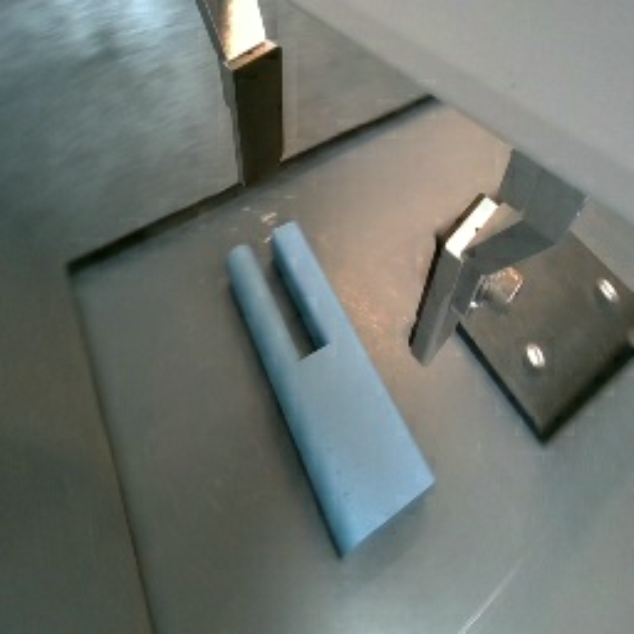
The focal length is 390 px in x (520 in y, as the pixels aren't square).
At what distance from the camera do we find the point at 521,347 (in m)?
0.238

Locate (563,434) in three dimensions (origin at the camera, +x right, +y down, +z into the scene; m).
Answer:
(0.147, 0.050, 0.222)

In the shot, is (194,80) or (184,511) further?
(194,80)

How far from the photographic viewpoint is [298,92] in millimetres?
304

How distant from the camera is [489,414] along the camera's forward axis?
0.740 ft

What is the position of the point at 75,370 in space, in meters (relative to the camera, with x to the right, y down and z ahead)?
(-0.128, 0.021, 0.211)

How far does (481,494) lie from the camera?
205 millimetres

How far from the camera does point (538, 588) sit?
18.6 cm

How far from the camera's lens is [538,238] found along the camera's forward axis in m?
0.090

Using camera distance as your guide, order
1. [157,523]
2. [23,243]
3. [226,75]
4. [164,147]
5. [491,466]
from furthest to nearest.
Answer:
[164,147] > [23,243] > [491,466] > [157,523] > [226,75]

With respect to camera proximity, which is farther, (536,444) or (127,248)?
(127,248)

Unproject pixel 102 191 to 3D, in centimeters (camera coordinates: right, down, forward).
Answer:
(-13.7, -6.4, 25.5)

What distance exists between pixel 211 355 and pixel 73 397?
0.243 ft

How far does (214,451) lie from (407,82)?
289mm

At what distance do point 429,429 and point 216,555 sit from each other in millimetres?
124

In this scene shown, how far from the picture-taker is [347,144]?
0.331 meters

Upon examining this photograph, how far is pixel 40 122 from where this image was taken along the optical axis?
23.9cm

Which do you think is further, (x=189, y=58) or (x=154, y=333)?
(x=189, y=58)

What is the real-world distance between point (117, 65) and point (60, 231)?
90 millimetres

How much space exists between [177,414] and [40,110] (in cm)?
16.8

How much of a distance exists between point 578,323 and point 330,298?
0.162 m

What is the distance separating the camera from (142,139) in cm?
26.3

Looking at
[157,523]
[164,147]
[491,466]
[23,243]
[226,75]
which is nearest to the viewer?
[226,75]
